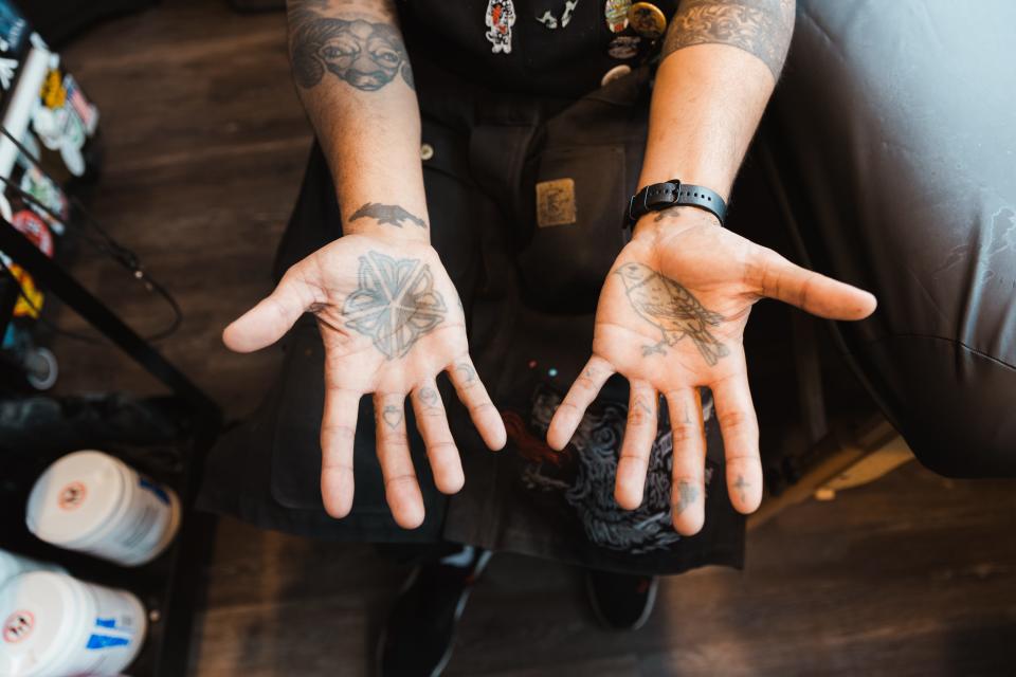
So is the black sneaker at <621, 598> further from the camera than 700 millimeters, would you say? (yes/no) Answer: yes
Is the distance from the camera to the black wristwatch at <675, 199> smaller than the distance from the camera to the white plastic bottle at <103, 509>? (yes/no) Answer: yes
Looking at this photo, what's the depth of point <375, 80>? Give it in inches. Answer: About 27.5 inches from the camera.
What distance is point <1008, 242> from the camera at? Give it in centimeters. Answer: 56.8 centimeters.
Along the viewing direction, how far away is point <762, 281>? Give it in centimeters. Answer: Somewhere near 55.0 centimeters.
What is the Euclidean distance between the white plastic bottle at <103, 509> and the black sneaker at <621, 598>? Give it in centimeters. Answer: They're about 54.4 centimeters apart.
